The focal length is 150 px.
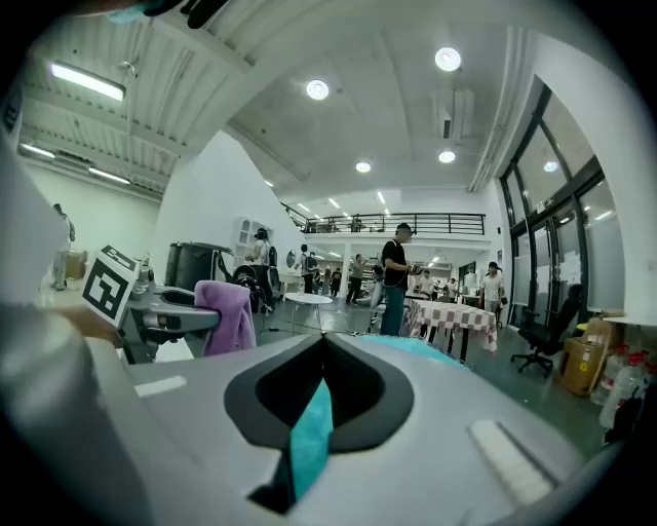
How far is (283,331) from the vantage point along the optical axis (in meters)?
2.189

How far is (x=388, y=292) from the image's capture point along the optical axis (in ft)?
6.594

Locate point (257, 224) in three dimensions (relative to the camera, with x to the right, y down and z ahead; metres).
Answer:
(-1.716, -0.811, 3.711)

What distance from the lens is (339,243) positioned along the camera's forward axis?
702.2 cm

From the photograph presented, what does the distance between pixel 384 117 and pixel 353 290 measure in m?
6.092

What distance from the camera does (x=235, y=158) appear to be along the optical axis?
295.8 cm

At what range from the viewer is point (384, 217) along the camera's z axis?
6.323 m

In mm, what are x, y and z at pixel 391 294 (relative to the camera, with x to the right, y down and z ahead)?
(899, 511, 1974)

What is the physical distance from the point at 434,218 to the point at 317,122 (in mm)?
5634

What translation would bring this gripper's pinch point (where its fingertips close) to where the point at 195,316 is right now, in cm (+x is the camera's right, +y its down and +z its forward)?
(-17.1, 3.0, 6.3)

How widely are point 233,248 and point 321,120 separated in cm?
517.6

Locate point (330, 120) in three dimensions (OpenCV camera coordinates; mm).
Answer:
(176, -4769, 4435)

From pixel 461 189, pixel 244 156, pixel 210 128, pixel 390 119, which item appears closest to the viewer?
pixel 210 128

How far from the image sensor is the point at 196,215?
7.601 feet

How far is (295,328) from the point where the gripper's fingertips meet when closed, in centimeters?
263.9

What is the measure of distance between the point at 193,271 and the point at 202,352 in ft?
6.702

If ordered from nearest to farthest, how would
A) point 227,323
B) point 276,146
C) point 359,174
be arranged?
point 227,323, point 276,146, point 359,174

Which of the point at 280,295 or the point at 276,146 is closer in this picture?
the point at 280,295

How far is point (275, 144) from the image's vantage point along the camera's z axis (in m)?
5.735

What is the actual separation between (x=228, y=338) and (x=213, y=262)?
2.051 metres

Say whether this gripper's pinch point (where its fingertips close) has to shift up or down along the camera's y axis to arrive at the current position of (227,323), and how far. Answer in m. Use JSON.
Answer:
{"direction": "down", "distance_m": 0.051}

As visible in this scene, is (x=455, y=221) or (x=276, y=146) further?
(x=276, y=146)

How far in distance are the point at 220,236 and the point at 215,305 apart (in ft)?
11.031

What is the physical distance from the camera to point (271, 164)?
701.5 cm

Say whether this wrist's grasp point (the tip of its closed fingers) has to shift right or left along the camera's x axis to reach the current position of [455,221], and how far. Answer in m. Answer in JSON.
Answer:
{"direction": "right", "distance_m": 4.927}

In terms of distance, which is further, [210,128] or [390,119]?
[390,119]

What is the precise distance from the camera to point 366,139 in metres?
4.914
